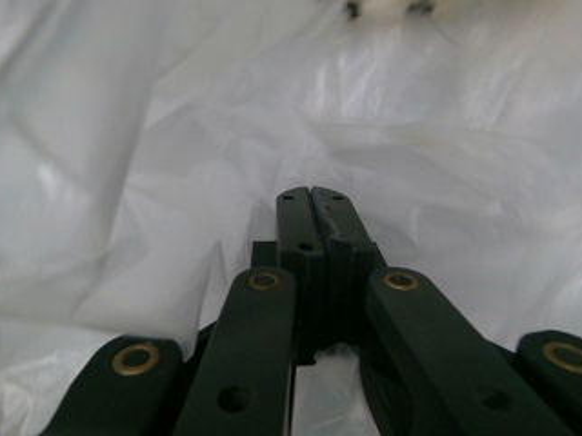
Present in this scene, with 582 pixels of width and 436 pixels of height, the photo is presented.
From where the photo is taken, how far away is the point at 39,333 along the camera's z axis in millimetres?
121

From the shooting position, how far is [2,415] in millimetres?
123

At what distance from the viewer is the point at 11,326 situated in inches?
5.07

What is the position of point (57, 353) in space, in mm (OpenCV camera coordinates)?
(-70, 40, 116)

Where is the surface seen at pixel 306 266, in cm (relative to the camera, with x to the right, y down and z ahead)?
(0.3, 1.0, 8.4)

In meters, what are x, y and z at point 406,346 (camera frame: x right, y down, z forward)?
(0.018, 0.020, 0.063)

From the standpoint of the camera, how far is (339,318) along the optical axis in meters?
0.087

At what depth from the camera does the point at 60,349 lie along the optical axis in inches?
4.49

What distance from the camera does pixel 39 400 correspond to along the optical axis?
121 mm

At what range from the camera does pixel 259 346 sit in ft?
0.204

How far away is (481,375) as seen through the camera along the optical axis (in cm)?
5.5

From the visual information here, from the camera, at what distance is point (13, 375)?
125mm

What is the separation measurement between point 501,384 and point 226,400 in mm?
37
